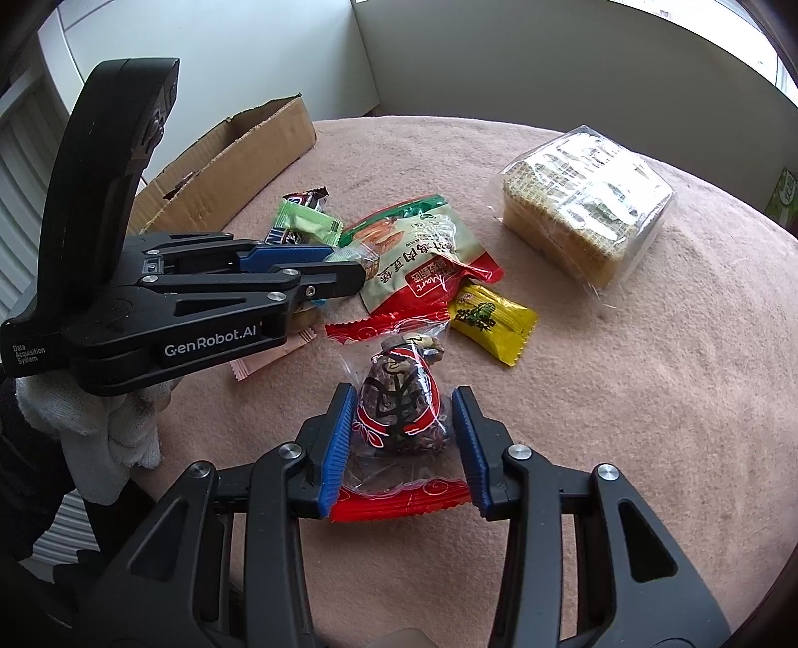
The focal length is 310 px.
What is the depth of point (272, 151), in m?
0.254
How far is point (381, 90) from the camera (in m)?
0.651
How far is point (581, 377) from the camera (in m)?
0.117
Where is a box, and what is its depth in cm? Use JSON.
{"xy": [198, 194], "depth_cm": 20.2}
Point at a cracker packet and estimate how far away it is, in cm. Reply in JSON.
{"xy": [499, 325], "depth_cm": 13.1}
